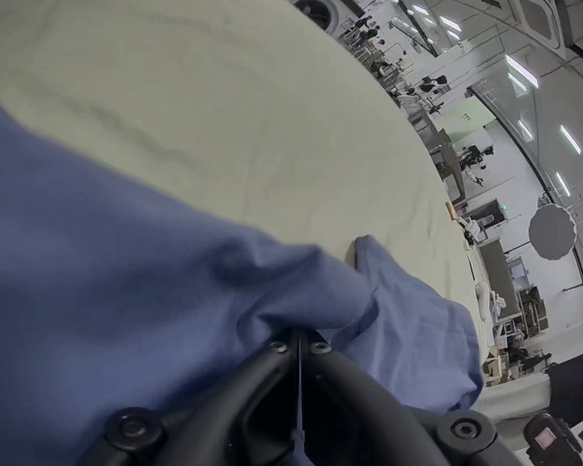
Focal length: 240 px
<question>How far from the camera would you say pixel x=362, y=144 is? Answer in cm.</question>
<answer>32.3 centimeters</answer>
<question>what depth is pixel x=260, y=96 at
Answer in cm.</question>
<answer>18.8 centimeters</answer>
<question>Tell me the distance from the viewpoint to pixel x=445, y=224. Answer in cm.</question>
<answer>58.1 centimeters</answer>
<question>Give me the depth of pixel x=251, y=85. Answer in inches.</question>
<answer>7.3 inches</answer>
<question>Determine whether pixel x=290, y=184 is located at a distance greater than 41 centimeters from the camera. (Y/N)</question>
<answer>N</answer>
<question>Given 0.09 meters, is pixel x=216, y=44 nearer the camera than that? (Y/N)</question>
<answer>N</answer>
